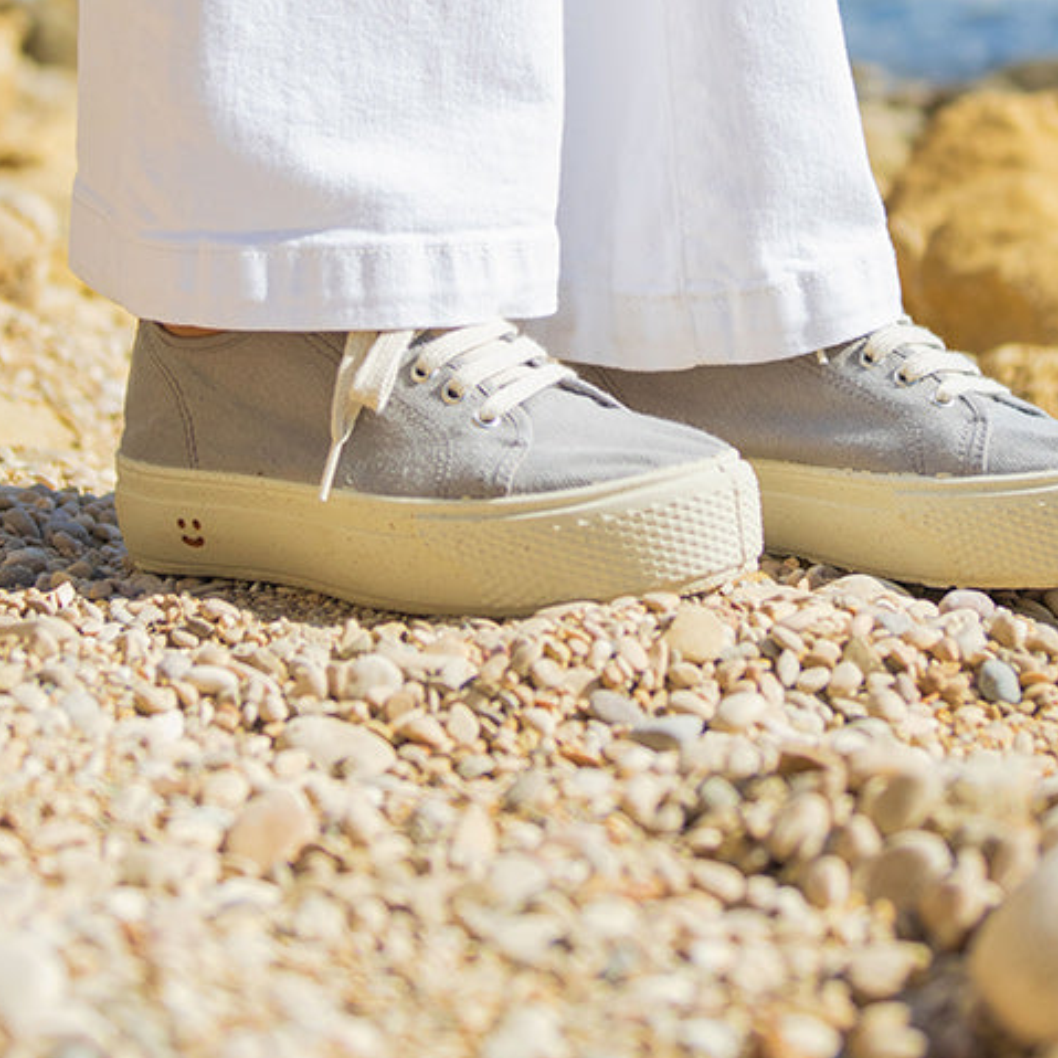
Quick question, how long is the gray canvas sneaker at (420, 471)? Report lengths in millimetres.
Answer:
248 millimeters
How wide is the gray canvas sneaker at (420, 471) from the gripper's point of view? Report lengths in millimetres.
Answer:
107 millimeters
How long is the cream rubber sole at (449, 540) from one end to the other? Report lengths in millimetres.
Answer:
245 millimeters
Please tell me the depth of the cream rubber sole at (449, 540) as seen from the camera. Report lengths in millimetres.
Answer:
1035 millimeters
